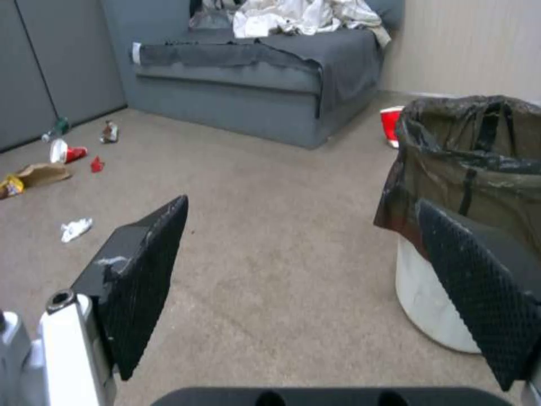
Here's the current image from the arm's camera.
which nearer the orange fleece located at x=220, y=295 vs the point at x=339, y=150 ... not found
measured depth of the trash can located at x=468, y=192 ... 13.4 in
